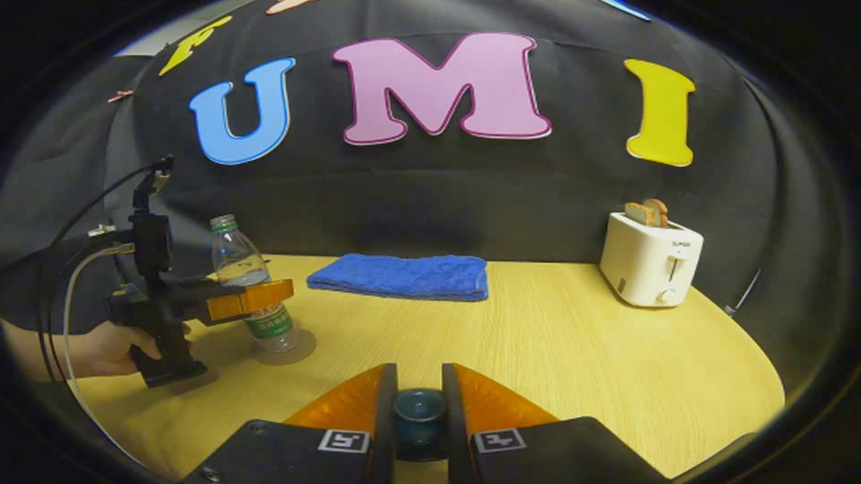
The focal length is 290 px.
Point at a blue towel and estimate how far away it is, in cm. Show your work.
Location: (446, 276)
Edges: (314, 273), (486, 279)
Span in the image = √((486 − 314)² + (279 − 273)²) = 172 px
Physical span ≈ 32.6 cm
Distance from the camera = focal length × physical span / span in the image = 290 × 32.6 / 172 = 55.0 cm
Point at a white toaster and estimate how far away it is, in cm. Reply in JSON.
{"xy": [652, 253], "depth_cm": 33.8}
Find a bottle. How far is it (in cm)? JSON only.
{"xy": [237, 260], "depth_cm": 26.0}
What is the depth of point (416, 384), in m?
0.290
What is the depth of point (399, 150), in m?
0.511
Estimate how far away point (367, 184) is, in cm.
56.2
